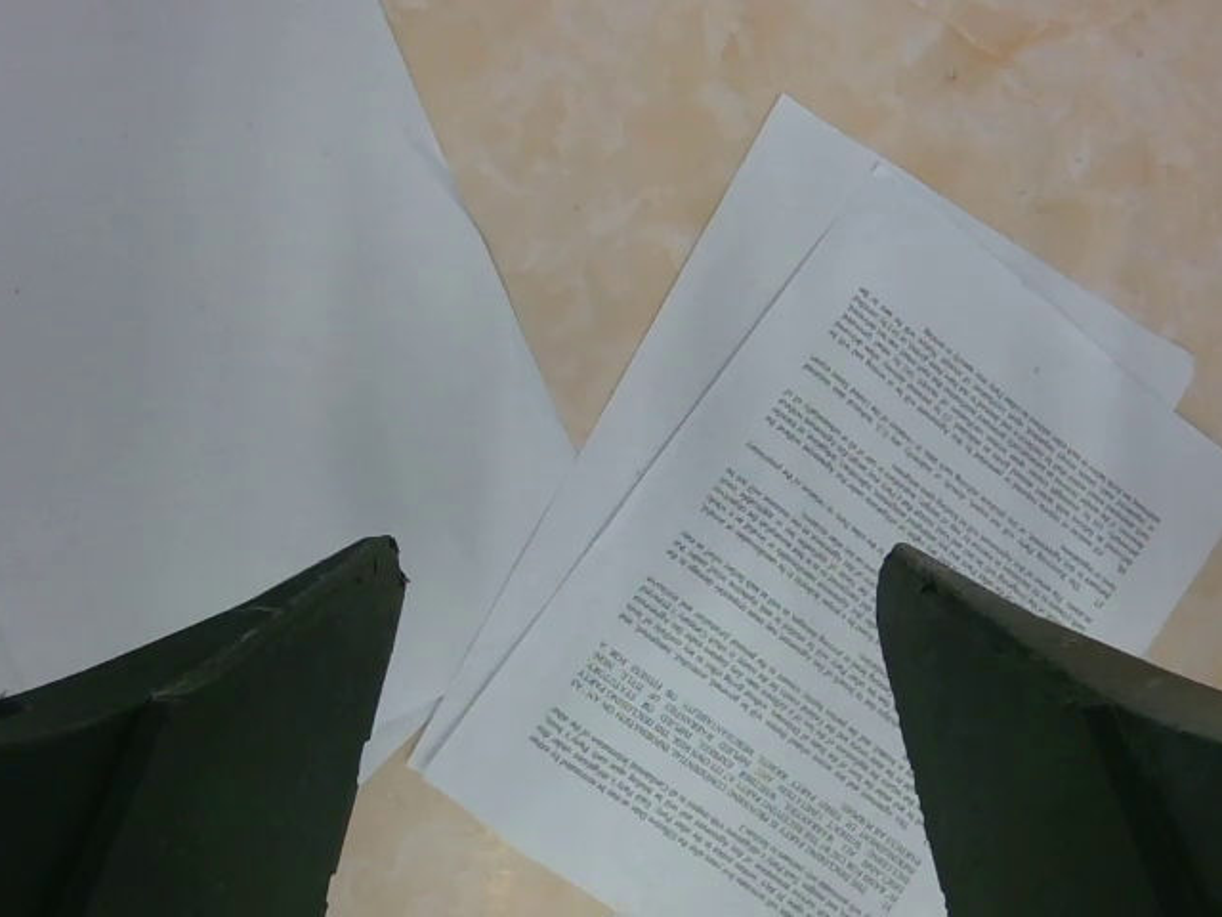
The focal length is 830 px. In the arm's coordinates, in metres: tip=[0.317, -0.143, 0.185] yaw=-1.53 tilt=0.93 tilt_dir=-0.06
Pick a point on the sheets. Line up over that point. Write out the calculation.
Sheets: pixel (638, 574)
Where the gripper would land: (567, 532)
Error right in the picture ≈ 0.027 m
Error up in the picture ≈ -0.016 m
Picture right, in the arm's axes = (cos(yaw), sin(yaw)) = (cos(-1.53), sin(-1.53)) = (0.041, -0.999)
Picture up, in the arm's axes = (-sin(yaw), cos(yaw)) = (0.999, 0.041)
Move = error right × picture right + error up × picture up = 0.027 × (0.041, -0.999) + (-0.016) × (0.999, 0.041) = (-0.015, -0.028) m
Target = tip + move = (0.317, -0.143) + (-0.015, -0.028) = (0.302, -0.171) m
Distance to move = √((-0.015)² + (-0.028)²) = 0.032 m
Lined up already (within 0.02 m)? 0.032 ≥ 0.02, so no
